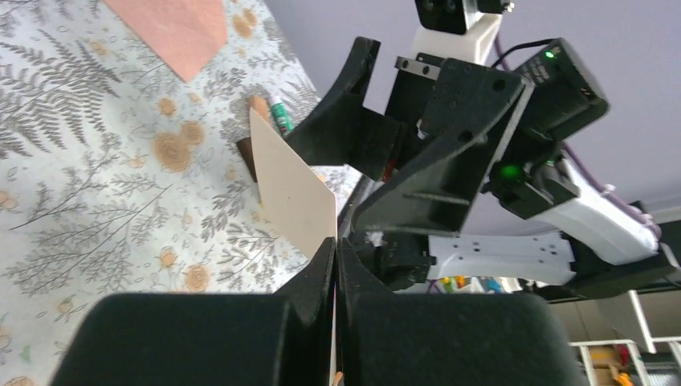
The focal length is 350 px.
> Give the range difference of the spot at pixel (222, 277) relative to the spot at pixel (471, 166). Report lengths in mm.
roughly 179 millimeters
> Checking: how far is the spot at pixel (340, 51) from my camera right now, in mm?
roughly 711 millimeters
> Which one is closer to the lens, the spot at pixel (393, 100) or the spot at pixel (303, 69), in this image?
the spot at pixel (393, 100)
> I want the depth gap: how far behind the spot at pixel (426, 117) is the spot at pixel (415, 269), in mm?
roughly 250 millimeters
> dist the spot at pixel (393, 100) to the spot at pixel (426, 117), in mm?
roughly 47 millimeters
